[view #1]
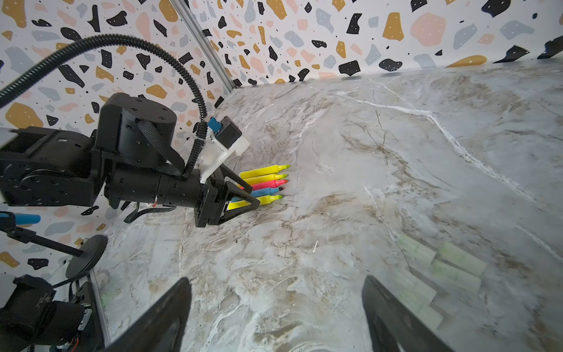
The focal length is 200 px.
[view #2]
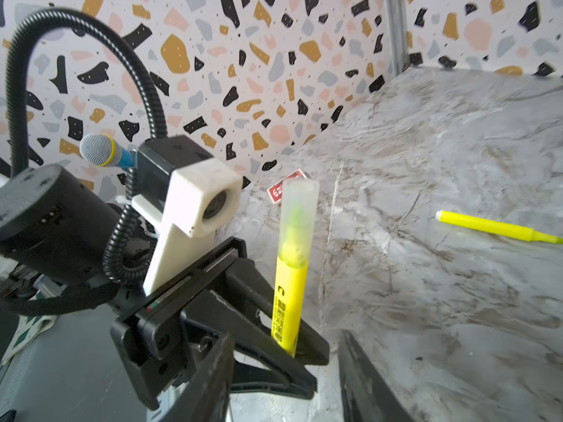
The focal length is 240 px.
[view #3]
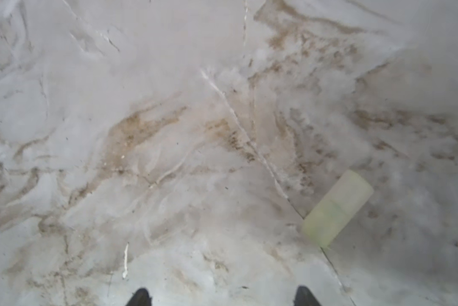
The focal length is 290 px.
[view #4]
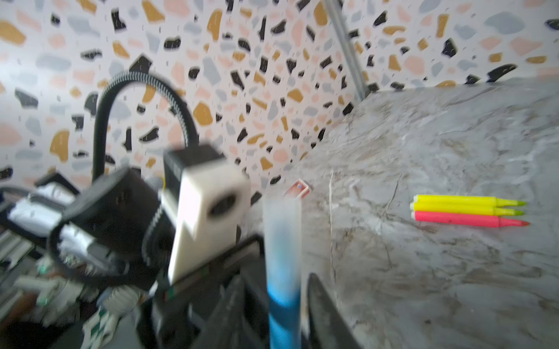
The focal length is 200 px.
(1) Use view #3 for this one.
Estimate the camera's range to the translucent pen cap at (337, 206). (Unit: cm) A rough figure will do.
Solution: Its depth is about 15 cm.
